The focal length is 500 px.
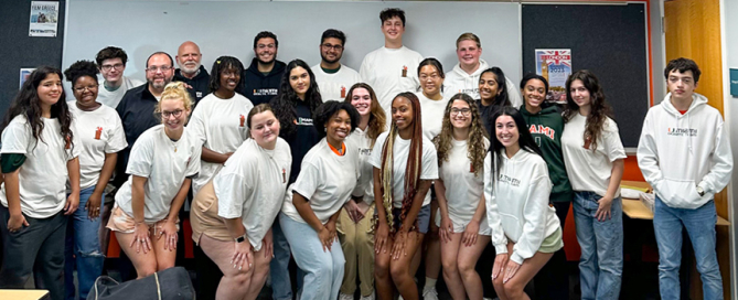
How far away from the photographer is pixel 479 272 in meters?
3.31

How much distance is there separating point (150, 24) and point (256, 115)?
1951 mm

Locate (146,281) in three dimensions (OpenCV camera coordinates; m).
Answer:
(-0.84, 0.50, 1.90)

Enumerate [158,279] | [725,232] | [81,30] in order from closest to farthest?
[158,279]
[725,232]
[81,30]

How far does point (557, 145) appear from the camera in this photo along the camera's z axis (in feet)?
9.18

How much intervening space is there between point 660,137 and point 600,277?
83 centimetres

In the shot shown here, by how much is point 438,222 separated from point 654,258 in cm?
206

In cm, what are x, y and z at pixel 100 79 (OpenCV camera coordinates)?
(-197, -52, 369)

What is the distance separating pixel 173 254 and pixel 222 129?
30.7 inches

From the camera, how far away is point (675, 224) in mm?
2658

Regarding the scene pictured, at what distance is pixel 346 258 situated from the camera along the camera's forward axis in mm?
2906

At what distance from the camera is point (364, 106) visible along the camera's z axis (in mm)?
2896

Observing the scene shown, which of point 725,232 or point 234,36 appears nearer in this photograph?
point 725,232

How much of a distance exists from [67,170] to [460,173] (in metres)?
2.13

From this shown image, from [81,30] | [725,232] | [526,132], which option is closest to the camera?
[526,132]

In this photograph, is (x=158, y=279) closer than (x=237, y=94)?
Yes

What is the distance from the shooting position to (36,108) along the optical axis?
254 centimetres

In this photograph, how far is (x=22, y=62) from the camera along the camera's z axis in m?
3.80

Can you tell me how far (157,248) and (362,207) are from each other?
44.1 inches

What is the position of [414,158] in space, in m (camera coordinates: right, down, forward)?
(0.24, 0.04, 2.67)

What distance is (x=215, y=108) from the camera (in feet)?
9.87

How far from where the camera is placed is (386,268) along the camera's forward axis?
276cm
